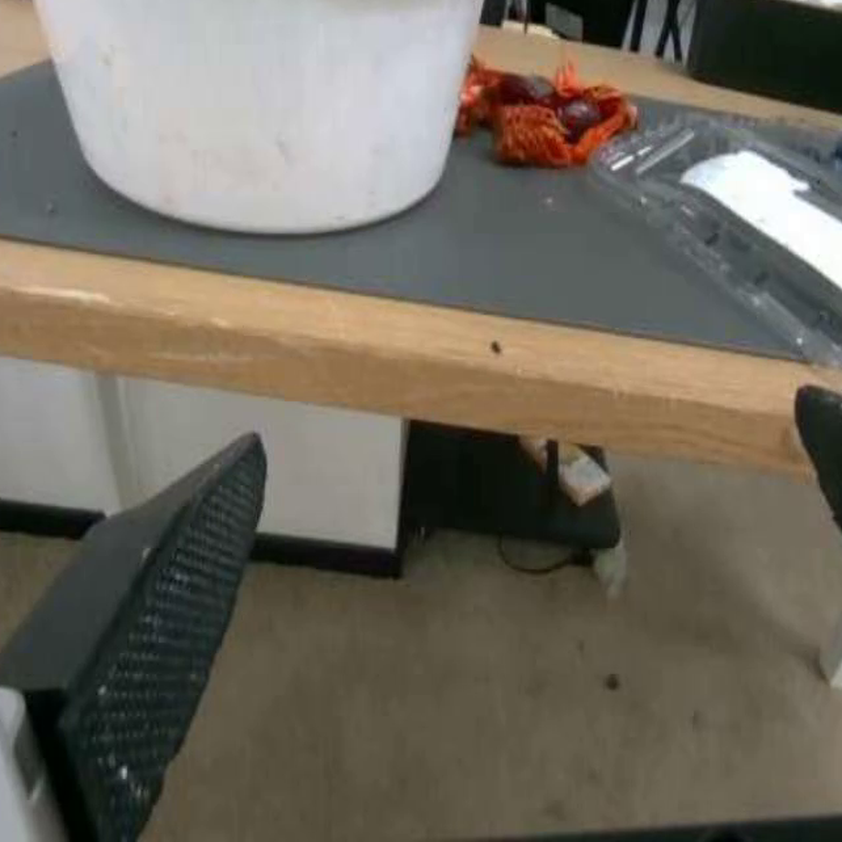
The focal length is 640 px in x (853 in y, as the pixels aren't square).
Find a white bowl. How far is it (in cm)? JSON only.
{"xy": [252, 55], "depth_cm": 23.3}
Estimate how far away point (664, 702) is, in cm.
108.3
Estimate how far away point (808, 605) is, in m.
1.283
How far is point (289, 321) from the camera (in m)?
0.235
